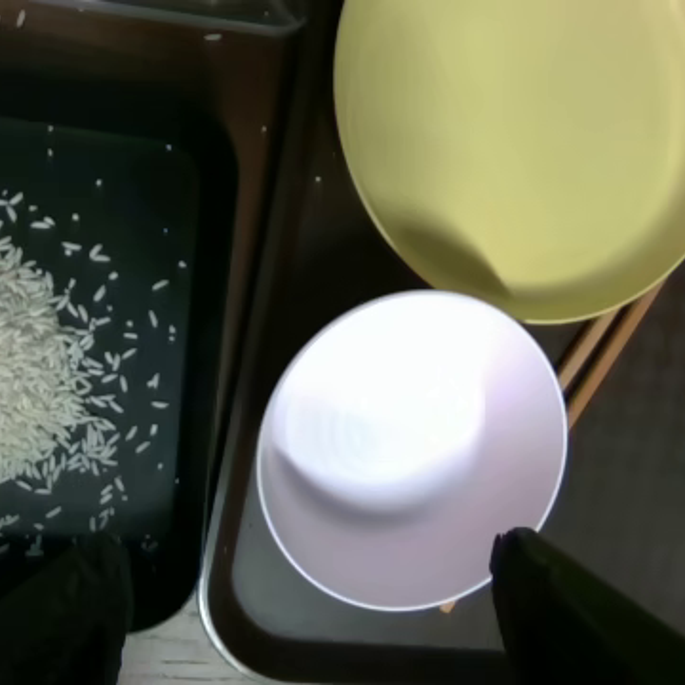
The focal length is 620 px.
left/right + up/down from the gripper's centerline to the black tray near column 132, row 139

Left: 0.065 m, up: 0.039 m

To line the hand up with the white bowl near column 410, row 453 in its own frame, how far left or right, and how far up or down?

Right: 0.045 m, down: 0.090 m

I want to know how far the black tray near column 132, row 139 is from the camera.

0.230 m

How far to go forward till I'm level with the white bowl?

0.151 m

